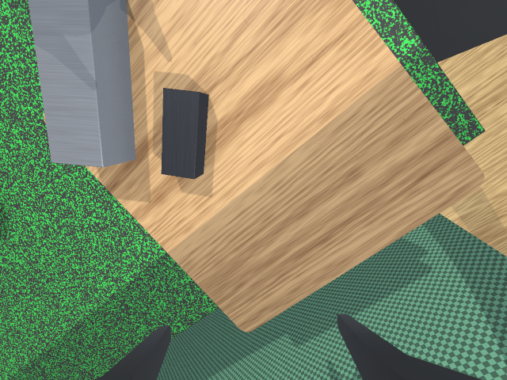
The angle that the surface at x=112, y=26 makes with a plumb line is 0 degrees.
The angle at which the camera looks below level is 73 degrees.
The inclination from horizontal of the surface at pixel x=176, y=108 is 0 degrees.
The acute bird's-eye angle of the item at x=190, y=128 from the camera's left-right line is 83 degrees.
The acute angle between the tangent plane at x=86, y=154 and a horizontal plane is 0 degrees.
